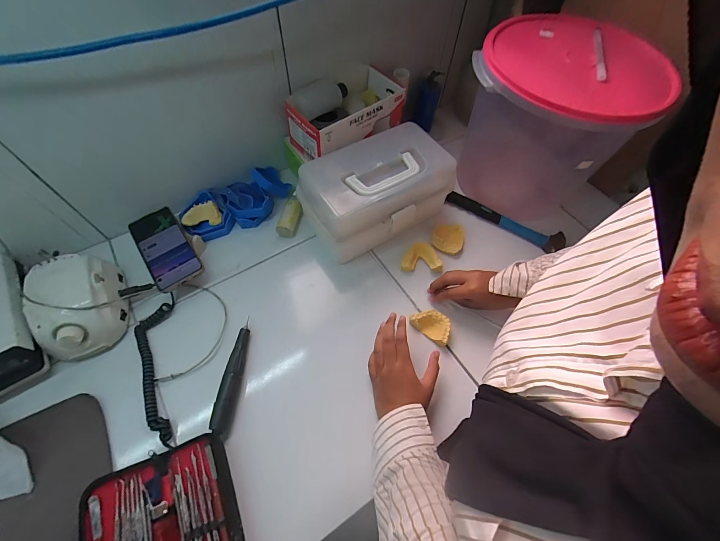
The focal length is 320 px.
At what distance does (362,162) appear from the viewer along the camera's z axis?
52.8 cm

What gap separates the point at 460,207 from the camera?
2.136 feet

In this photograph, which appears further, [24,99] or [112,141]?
[112,141]

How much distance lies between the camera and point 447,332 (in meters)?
0.501

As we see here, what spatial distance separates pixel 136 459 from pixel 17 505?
132 mm

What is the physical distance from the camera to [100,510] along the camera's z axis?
38.0 centimetres

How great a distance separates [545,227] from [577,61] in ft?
0.988

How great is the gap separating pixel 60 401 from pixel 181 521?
24.6 cm

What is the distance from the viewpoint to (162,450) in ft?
1.388

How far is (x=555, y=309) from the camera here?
0.840ft

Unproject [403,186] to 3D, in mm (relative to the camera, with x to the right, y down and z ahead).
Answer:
(70, -135, 515)

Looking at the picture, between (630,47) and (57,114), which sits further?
(630,47)

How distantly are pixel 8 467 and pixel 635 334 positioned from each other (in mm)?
663

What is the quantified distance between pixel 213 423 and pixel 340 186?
0.387 metres

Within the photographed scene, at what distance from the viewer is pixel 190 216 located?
57.6 cm

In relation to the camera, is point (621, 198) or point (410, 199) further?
point (621, 198)

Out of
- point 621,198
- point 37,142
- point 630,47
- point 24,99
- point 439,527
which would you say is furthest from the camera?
point 621,198

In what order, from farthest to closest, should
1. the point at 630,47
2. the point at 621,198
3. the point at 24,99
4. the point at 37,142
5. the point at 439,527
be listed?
1. the point at 621,198
2. the point at 630,47
3. the point at 37,142
4. the point at 24,99
5. the point at 439,527

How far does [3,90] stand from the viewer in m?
0.371

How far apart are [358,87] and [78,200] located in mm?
534

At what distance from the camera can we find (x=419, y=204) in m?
0.564

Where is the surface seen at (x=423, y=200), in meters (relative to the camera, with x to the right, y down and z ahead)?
(0.113, -0.124, 0.564)

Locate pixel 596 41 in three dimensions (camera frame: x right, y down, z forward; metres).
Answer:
(0.377, -0.365, 0.509)
